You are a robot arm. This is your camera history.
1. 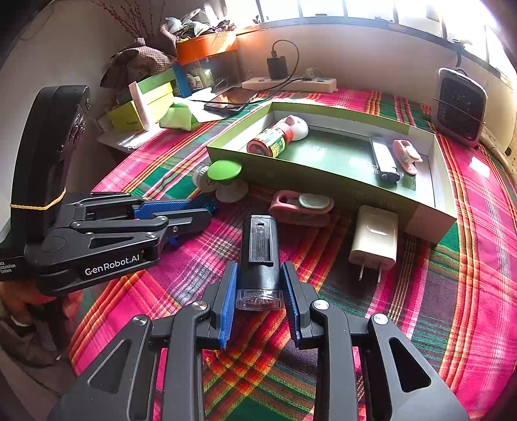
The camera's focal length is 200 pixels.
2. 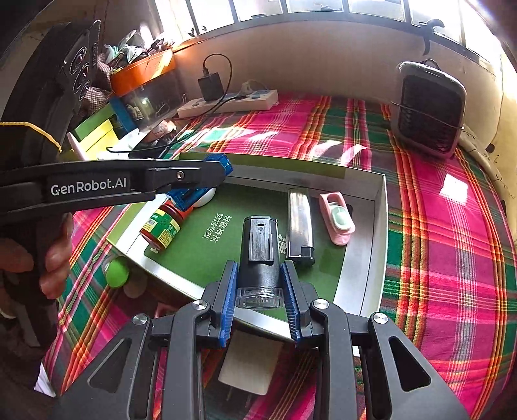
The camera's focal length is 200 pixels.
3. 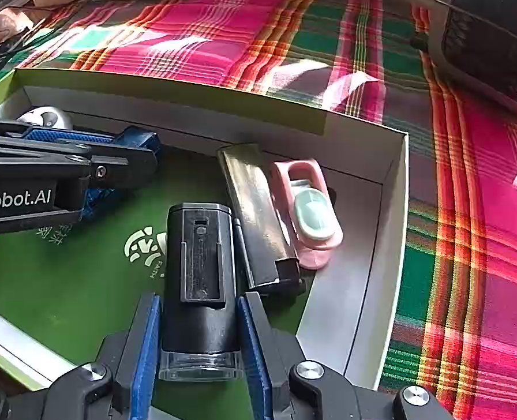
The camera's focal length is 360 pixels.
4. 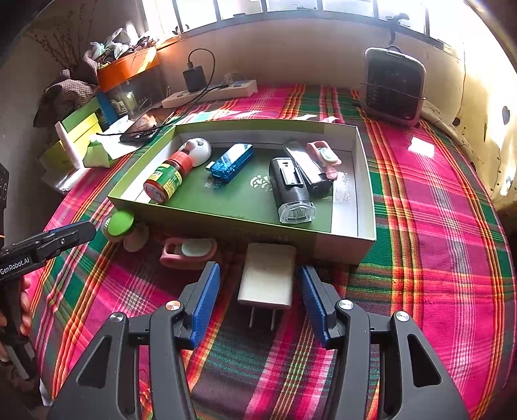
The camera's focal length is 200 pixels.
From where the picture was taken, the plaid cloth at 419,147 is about 21.4 centimetres away.
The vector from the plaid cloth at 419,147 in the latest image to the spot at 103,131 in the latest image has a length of 79.9 centimetres.
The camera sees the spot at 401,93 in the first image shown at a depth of 34.3 centimetres.
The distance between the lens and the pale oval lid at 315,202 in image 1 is 14.0 centimetres.
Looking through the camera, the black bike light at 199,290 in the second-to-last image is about 11.3 centimetres away.
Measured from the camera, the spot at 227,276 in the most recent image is 14.0 centimetres away.
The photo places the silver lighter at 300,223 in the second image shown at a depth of 16.3 centimetres.
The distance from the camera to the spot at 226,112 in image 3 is 16.9 centimetres.
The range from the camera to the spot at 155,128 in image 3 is 18.8 centimetres.
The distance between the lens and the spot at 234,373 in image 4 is 9.5 centimetres.
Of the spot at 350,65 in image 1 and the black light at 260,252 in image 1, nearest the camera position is the black light at 260,252 in image 1.
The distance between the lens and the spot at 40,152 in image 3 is 8.4 centimetres.
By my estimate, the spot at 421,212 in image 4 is 14.7 centimetres from the camera.
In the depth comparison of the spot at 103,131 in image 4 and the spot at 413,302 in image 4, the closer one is the spot at 413,302 in image 4.
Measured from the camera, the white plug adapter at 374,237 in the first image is 11.4 centimetres away.
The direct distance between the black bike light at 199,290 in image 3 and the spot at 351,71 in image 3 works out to 19.6 centimetres.
